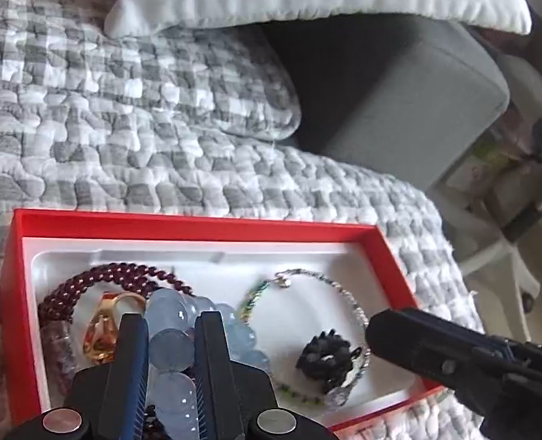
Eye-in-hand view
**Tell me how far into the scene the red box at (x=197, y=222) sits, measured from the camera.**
It's roughly 18.5cm from the lens.

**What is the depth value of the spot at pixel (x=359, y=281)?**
The spot at pixel (x=359, y=281) sits about 23.9cm away.

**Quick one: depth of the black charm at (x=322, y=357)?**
19.0cm.

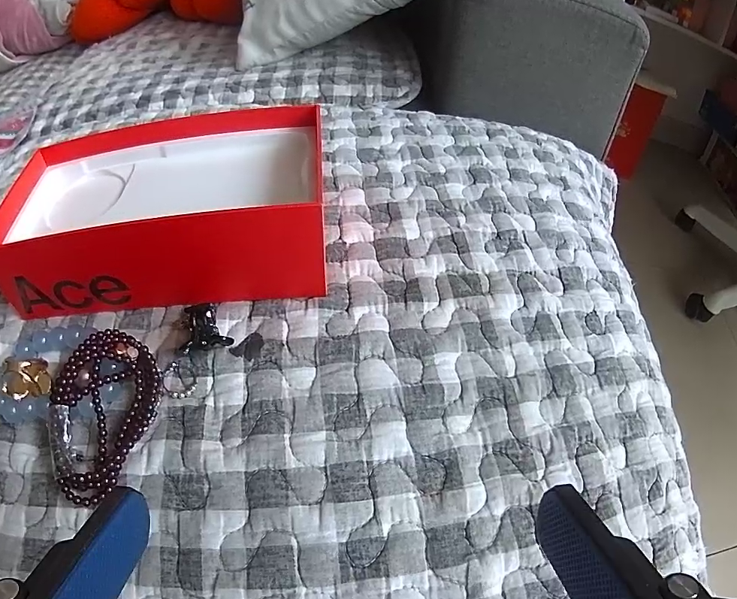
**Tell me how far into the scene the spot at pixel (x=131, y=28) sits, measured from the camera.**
It's roughly 62.2cm from the lens.

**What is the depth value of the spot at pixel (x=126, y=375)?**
The spot at pixel (x=126, y=375) sits about 18.7cm away.

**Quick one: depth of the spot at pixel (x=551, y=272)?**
24.9cm.

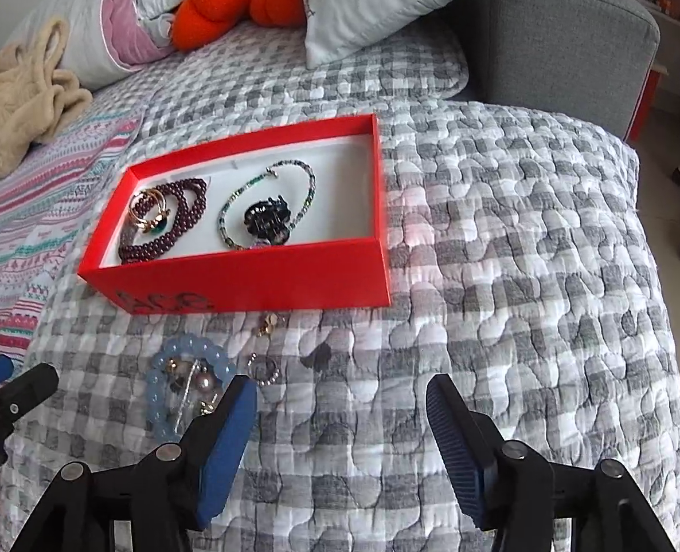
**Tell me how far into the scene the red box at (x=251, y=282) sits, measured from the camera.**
It's roughly 16.9cm from the lens.

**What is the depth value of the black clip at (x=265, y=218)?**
The black clip at (x=265, y=218) sits about 16.9cm away.

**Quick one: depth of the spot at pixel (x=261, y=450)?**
15.4cm.

